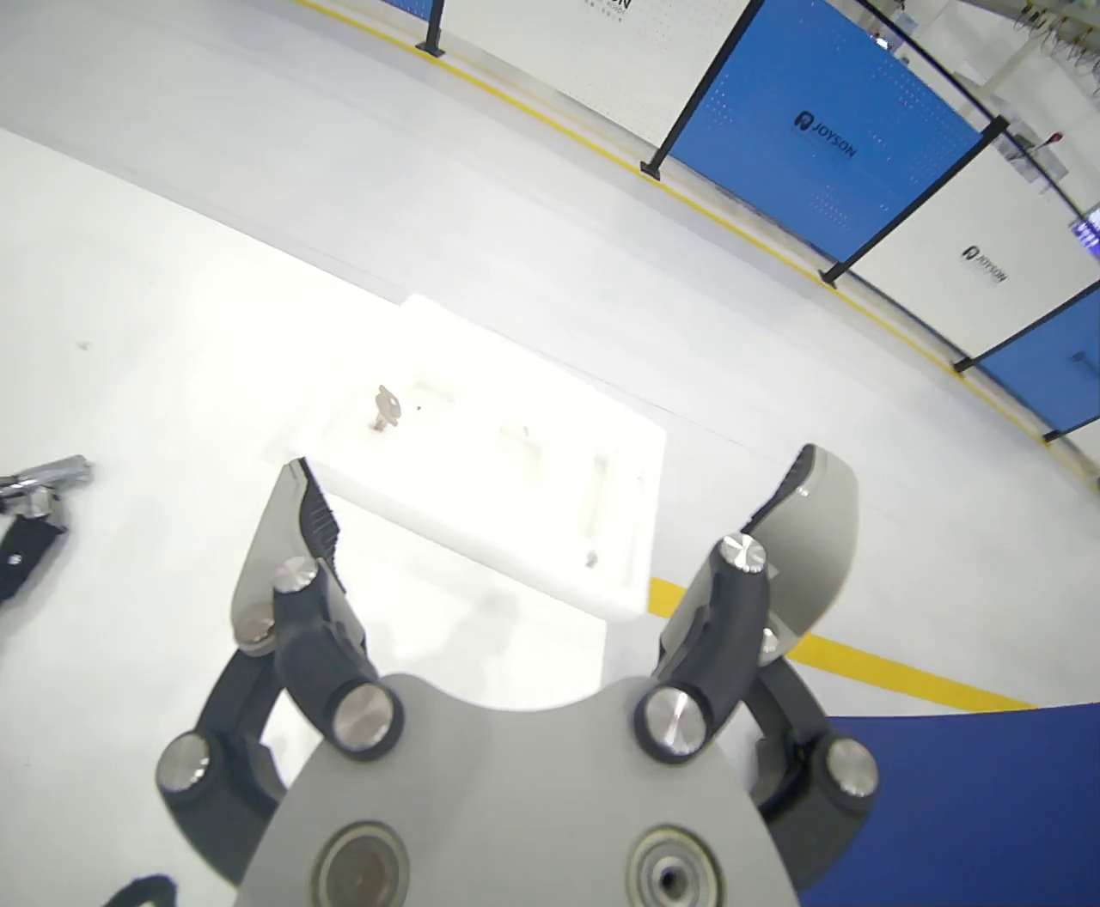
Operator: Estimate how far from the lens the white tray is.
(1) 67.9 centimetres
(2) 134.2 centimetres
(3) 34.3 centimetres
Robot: 3
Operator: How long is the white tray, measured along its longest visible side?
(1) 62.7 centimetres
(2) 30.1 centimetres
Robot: 2
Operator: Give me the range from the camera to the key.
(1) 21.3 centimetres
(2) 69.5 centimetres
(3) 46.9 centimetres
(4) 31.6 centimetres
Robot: 4
